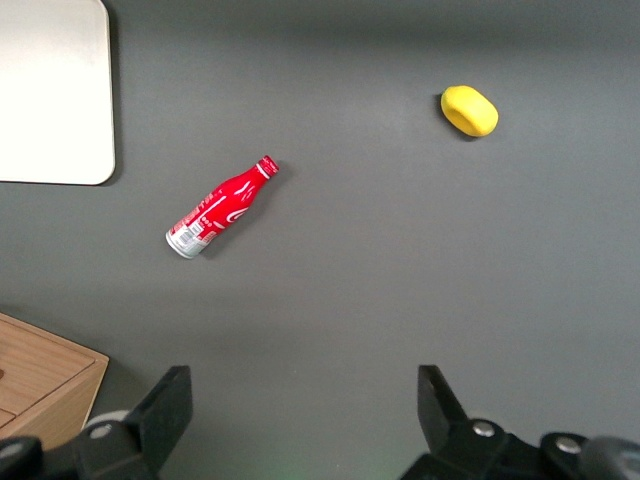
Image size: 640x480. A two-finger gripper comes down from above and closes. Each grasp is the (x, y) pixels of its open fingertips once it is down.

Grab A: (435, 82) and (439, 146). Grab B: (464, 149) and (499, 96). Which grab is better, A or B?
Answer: B

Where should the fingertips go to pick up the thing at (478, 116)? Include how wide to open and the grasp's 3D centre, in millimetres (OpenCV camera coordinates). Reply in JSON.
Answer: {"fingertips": [[450, 132], [482, 92]], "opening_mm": 69, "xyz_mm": [198, -179, 535]}

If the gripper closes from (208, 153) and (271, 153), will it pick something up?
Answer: No

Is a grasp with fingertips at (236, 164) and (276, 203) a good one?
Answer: No

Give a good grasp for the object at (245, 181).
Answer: [[209, 186], [242, 224]]

